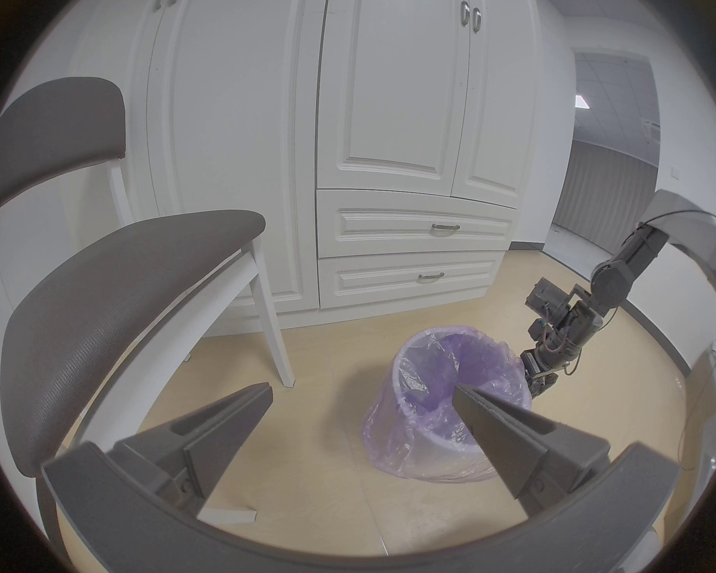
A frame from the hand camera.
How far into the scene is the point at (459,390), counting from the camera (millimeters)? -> ~82 millimeters
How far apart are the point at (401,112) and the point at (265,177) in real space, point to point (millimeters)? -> ~360 millimeters
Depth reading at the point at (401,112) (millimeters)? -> ~383 millimeters
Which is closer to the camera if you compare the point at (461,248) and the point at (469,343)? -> the point at (469,343)
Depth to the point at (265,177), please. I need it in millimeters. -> ~393 millimeters
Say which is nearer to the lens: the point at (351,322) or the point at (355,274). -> the point at (355,274)
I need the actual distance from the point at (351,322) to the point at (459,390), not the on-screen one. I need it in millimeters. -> ~646 millimeters
